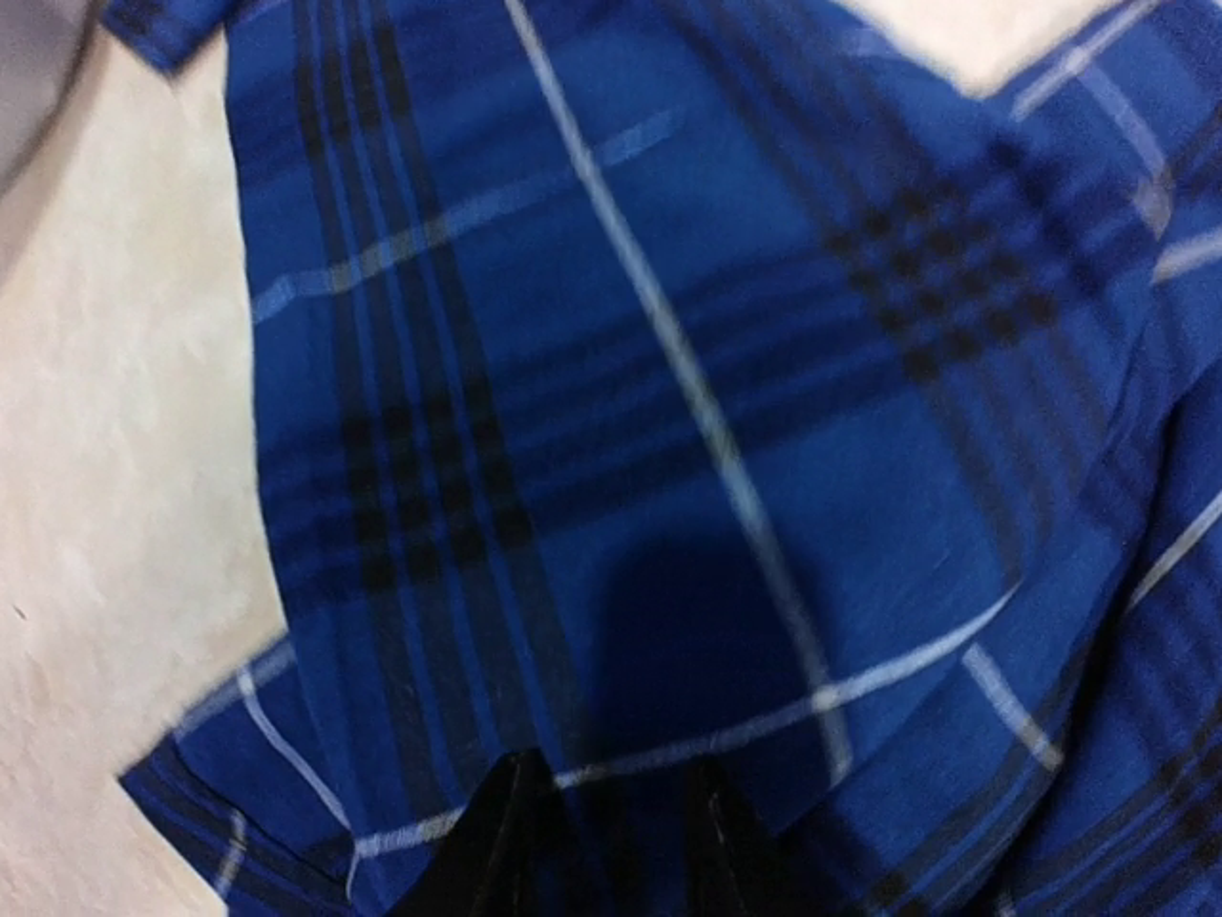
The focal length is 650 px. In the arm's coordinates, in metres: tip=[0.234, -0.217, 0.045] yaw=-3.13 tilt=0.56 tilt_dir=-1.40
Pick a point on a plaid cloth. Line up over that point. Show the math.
Plaid cloth: pixel (739, 390)
Going straight down, the gripper lands at: (616, 750)
Error right in the picture: about 0.023 m
Error up in the picture: about 0.066 m
Picture right, in the arm's axes = (cos(yaw), sin(yaw)) = (cos(-3.13), sin(-3.13)) = (-1.000, -0.012)
Picture up, in the arm's axes = (-sin(yaw), cos(yaw)) = (0.012, -1.000)
Move = error right * picture right + error up * picture up = 0.023 * (-1.000, -0.012) + 0.066 * (0.012, -1.000) = (-0.022, -0.066) m
Goal = tip + move = (0.234, -0.217) + (-0.022, -0.066) = (0.212, -0.283) m
Distance to move = sqrt((-0.022)^2 + (-0.066)^2) = 0.070 m
Lined up before moving (within 0.02 m)? 0.070 >= 0.02, so no
